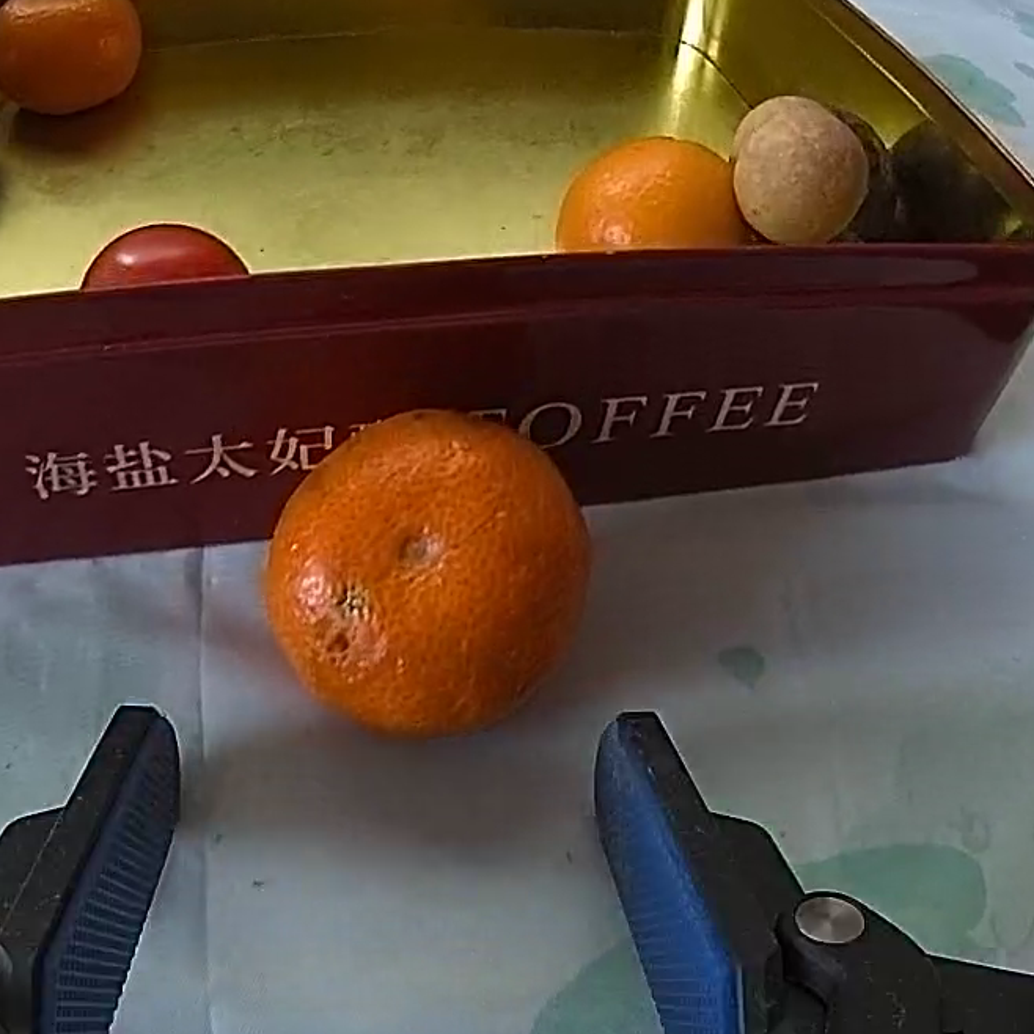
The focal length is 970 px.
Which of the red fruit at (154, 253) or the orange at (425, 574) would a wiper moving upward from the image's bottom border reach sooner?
the orange

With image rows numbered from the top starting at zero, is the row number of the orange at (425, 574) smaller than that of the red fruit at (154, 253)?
no

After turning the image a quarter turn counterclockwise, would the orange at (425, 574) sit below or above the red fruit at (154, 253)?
above

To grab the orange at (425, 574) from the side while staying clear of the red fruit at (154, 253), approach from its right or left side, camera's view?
right

